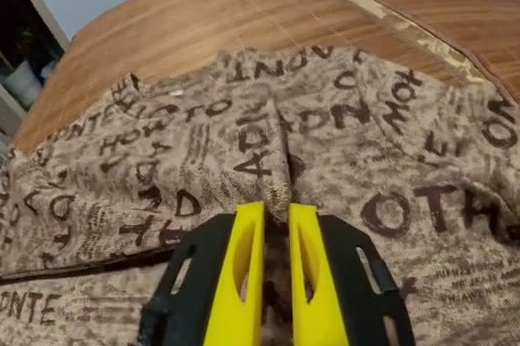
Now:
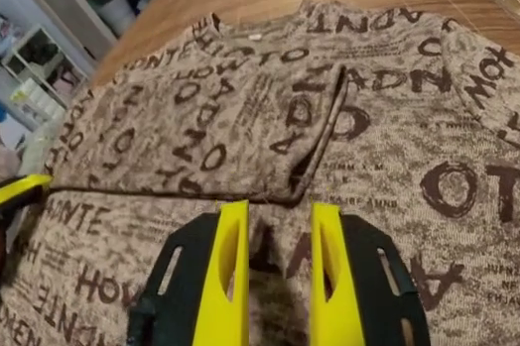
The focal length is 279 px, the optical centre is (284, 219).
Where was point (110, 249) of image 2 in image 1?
[70, 337]
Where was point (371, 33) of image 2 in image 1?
[288, 75]
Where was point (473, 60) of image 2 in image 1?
[386, 87]
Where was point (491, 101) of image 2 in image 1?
[408, 125]
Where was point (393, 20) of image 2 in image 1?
[306, 59]
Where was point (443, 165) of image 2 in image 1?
[376, 196]
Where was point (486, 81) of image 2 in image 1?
[400, 105]
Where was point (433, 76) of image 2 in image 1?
[352, 109]
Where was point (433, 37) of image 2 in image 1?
[346, 70]
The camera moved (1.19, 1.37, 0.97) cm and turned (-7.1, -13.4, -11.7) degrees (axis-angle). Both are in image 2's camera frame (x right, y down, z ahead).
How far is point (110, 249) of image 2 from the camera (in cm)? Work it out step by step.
In image 1: (70, 337)
Lens distortion: too large to triangulate
Depth by eye ≈ 24.4 cm
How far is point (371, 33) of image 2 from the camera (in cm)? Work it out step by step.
In image 1: (288, 75)
Lens distortion: too large to triangulate
Depth by eye ≈ 26.4 cm
